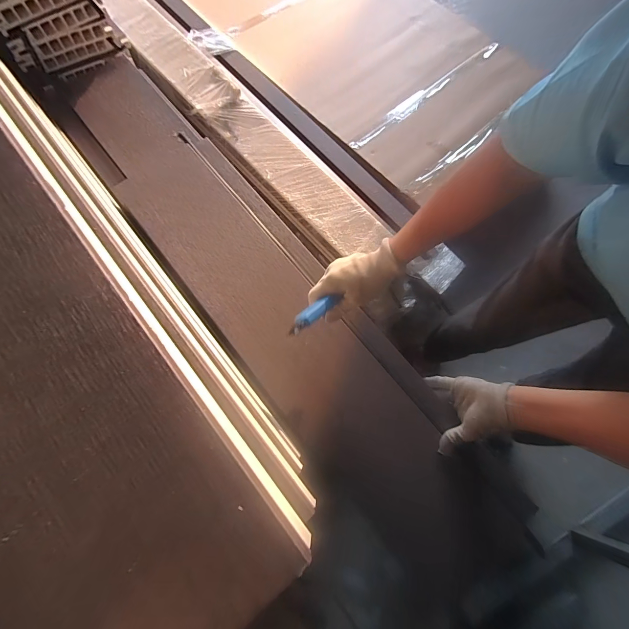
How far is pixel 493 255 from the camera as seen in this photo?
117.4cm

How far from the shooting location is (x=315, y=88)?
1.14 meters

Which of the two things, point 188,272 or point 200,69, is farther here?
point 200,69

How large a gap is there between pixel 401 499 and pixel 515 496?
363mm

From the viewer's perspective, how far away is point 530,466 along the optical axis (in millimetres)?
1082

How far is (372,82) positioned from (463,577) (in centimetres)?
171.6

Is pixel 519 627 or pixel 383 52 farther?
pixel 383 52

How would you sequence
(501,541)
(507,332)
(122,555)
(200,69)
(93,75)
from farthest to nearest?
(501,541) → (200,69) → (93,75) → (507,332) → (122,555)

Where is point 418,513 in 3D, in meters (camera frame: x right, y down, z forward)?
(0.348, 0.668, 1.067)

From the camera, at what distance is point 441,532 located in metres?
1.03

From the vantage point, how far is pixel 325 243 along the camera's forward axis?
2.658 feet

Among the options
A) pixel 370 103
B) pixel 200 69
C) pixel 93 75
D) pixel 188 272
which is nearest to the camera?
pixel 188 272

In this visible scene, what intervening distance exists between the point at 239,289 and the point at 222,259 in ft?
0.22

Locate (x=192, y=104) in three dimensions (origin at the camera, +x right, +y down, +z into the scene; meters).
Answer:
(-0.332, -0.571, 0.855)

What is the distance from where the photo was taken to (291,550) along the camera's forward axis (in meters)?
0.18

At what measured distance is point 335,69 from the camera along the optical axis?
3.934 ft

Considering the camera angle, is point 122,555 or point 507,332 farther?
point 507,332

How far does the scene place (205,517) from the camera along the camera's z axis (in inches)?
7.24

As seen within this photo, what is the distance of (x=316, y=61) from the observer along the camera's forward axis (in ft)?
3.88

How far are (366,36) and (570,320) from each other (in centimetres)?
133.1

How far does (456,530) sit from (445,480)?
145 mm

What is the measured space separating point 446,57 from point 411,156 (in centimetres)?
54.7

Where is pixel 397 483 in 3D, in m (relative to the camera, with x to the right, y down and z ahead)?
(0.295, 0.601, 1.128)
